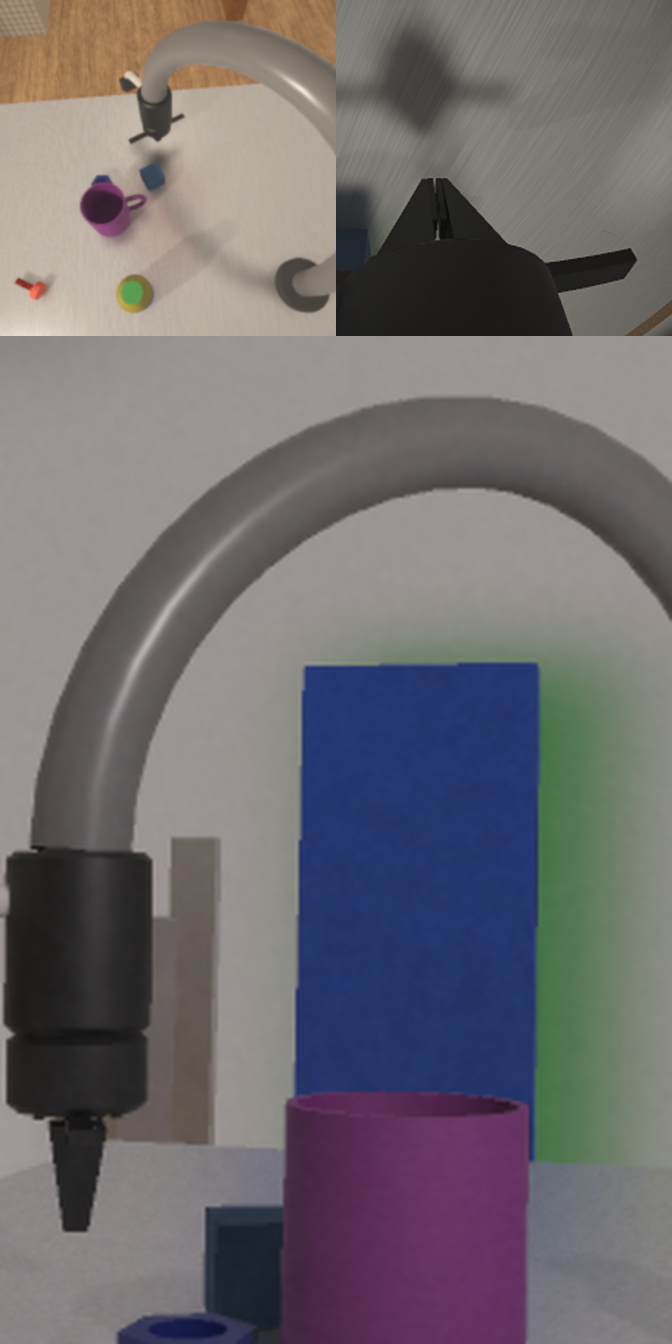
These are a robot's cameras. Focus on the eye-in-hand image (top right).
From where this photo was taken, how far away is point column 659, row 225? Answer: 0.235 m
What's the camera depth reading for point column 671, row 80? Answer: 0.151 m
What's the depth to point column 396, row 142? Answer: 0.126 m
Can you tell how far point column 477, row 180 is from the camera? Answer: 0.151 m
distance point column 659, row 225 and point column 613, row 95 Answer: 0.144 m
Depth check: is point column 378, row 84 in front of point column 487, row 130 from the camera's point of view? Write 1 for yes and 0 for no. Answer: 1
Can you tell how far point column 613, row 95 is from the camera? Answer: 0.145 m
